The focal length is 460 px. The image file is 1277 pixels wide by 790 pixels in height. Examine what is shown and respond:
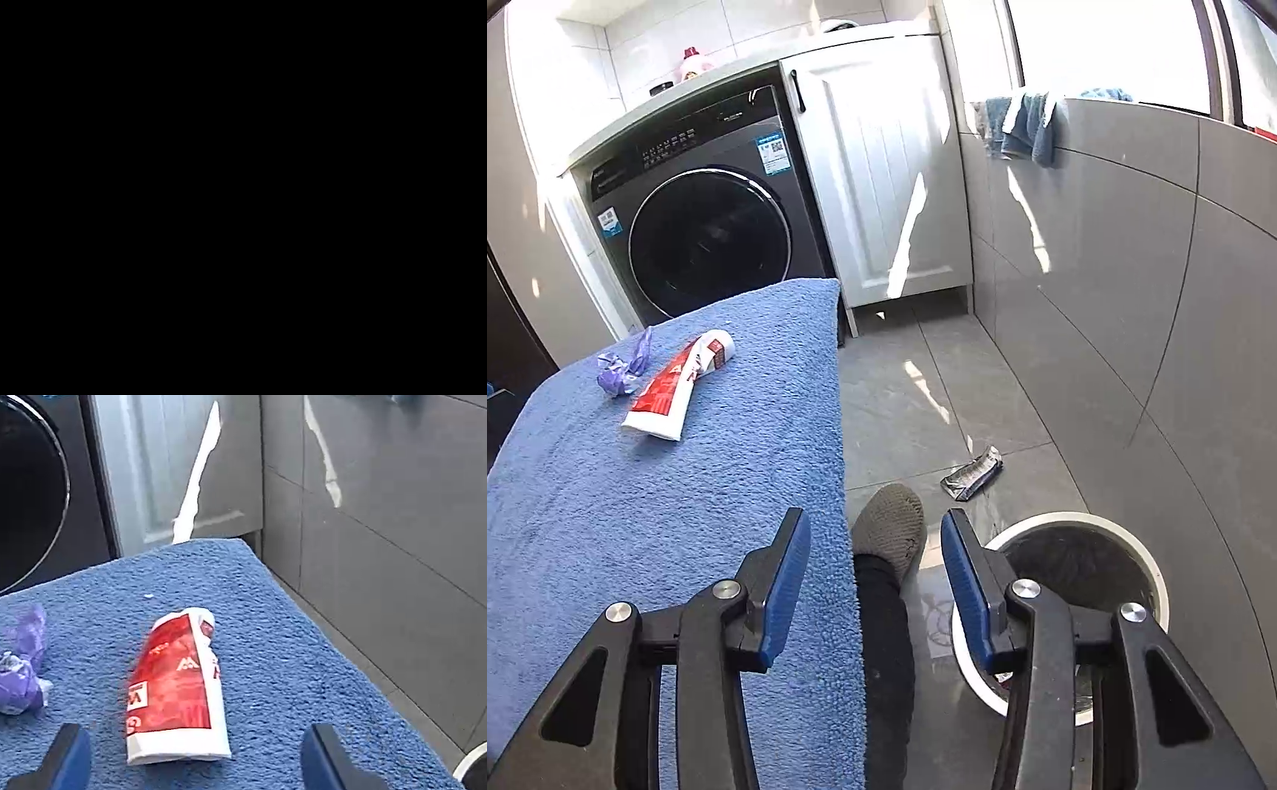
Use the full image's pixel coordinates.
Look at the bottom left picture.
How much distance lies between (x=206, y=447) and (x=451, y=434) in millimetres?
602

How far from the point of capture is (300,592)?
1.206 metres

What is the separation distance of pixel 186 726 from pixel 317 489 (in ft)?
2.670

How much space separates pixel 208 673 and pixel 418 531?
23.19 inches

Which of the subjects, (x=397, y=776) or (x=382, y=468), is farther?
(x=382, y=468)

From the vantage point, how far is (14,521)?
0.854 meters

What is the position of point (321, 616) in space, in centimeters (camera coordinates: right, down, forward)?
(19.6, 6.0, 114.2)

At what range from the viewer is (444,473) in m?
0.659

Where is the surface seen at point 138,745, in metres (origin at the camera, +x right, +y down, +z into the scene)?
(-0.061, 0.090, 0.253)

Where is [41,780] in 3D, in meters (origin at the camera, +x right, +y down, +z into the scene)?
(-0.044, 0.041, 0.086)

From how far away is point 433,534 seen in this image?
2.382ft

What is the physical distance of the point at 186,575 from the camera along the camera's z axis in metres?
0.443

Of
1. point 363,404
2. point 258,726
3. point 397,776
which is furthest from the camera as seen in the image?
point 363,404

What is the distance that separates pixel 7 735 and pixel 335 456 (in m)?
0.799

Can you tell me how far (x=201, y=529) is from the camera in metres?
1.169

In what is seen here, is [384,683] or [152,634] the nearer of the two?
[152,634]

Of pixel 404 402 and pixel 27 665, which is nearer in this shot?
pixel 27 665

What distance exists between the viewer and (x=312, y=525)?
1.058m

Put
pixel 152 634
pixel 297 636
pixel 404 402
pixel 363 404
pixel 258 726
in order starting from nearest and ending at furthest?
pixel 258 726, pixel 152 634, pixel 297 636, pixel 404 402, pixel 363 404

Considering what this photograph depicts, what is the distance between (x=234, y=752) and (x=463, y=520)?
557 mm

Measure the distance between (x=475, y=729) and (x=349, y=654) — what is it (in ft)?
1.170

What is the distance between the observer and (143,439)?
37.83 inches

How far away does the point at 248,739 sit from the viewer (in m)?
0.292
